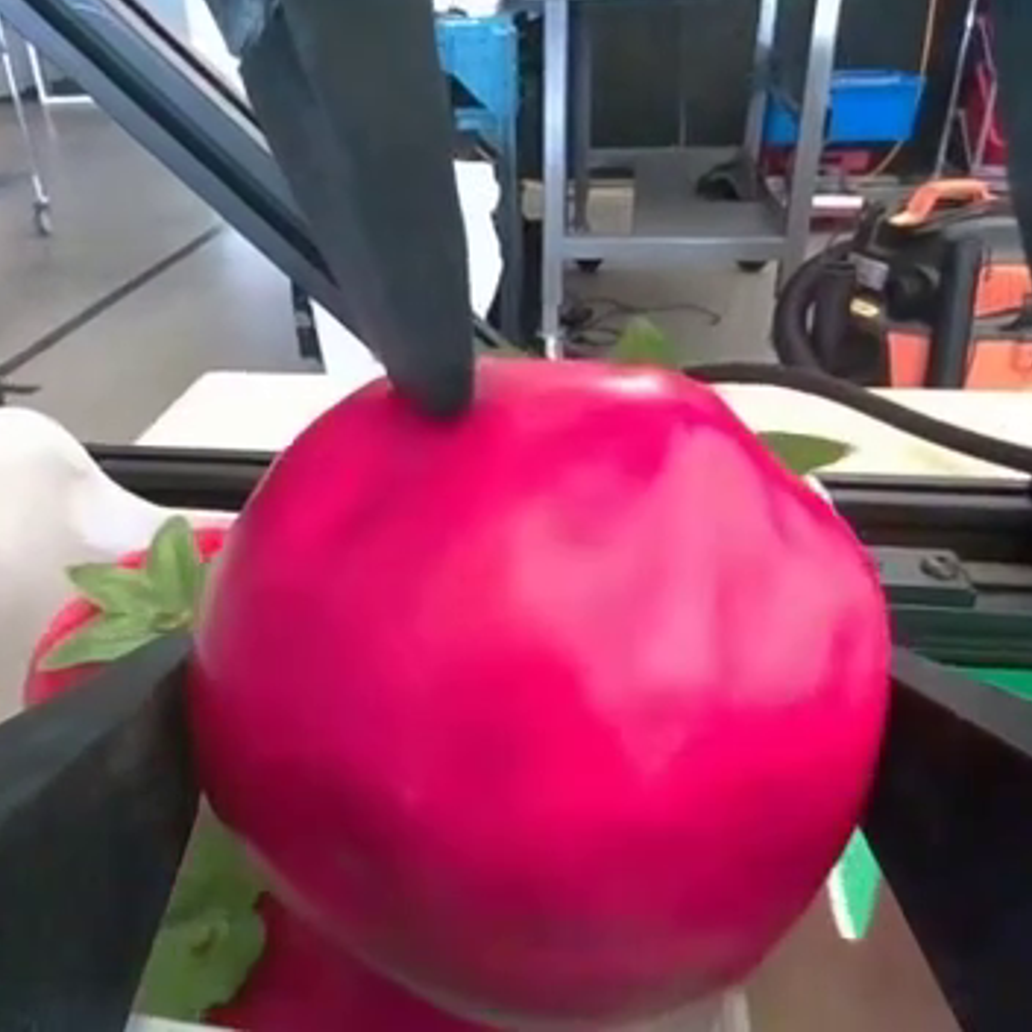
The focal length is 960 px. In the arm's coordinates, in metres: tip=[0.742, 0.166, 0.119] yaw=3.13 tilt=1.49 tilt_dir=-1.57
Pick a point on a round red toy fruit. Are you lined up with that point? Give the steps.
Round red toy fruit: pixel (540, 675)
Where the gripper would land if lowered straight down: (530, 674)
Offset right in the image ≈ 0.000 m
Offset up in the image ≈ -0.027 m
Image right, in the arm's axes = (cos(yaw), sin(yaw)) = (cos(3.13), sin(3.13)) = (-1.000, 0.012)
Image up, in the arm's axes = (-sin(yaw), cos(yaw)) = (-0.012, -1.000)
Move = offset right × image right + offset up × image up = 0.000 × (-1.000, 0.012) + (-0.027) × (-0.012, -1.000) = (0.000, 0.027) m
Target = tip + move = (0.742, 0.166) + (0.000, 0.027) = (0.742, 0.193) m
Length of the move = √(0.000² + 0.027²) = 0.027 m
Lined up (within 0.02 m)? 0.027 ≥ 0.02, so no
